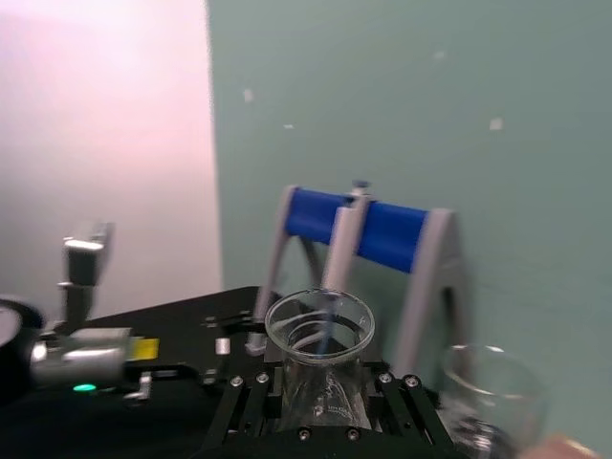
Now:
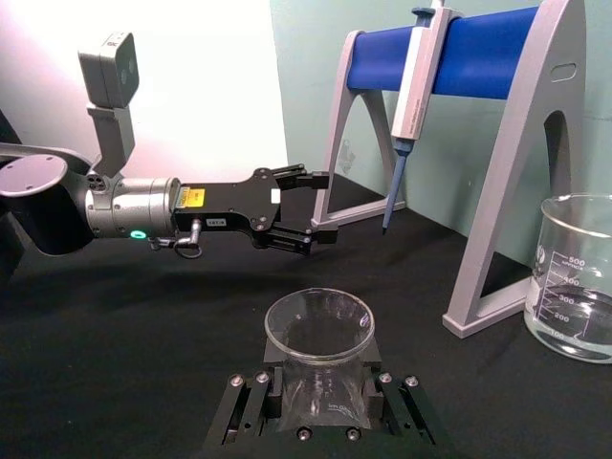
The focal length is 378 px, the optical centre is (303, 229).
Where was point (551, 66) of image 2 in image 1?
[440, 256]
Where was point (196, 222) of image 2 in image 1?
[145, 374]
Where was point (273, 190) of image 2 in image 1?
[221, 340]
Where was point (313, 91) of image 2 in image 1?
[250, 213]
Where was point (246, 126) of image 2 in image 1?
[183, 237]
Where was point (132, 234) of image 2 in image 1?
[78, 388]
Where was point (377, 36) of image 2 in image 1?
[311, 196]
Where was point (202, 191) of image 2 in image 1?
[153, 342]
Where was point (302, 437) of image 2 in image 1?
on the gripper
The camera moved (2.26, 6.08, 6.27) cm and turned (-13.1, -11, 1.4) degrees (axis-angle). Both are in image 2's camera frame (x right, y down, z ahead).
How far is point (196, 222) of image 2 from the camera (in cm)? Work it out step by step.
In image 1: (145, 374)
Lens distortion: small
With the camera's turn undone = (145, 374) rotated by (13.1, 11, -1.4) degrees = (233, 279)
Shift in y = 279 − 222 = 57 px
Pixels from centre = 279 − 229 = 50 px
Depth = (focal length × move down − pixels from centre × move ahead) ÷ shift = (378 × 6.08 − 50 × 6.27) ÷ 57 = (2298.24 − 313.5) ÷ 57 = 1984.74 ÷ 57 = 34.8 cm
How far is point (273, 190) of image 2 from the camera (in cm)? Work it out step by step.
In image 1: (221, 340)
Lens distortion: small
With the camera's turn undone = (221, 340) rotated by (13.1, 11, -1.4) degrees = (298, 250)
Shift in y = 250 − 190 = 60 px
Pixels from centre = 250 − 229 = 21 px
Depth = (focal length × move down − pixels from centre × move ahead) ÷ shift = (378 × 6.08 − 21 × 6.27) ÷ 60 = (2298.24 − 131.67) ÷ 60 = 2166.57 ÷ 60 = 36.1 cm
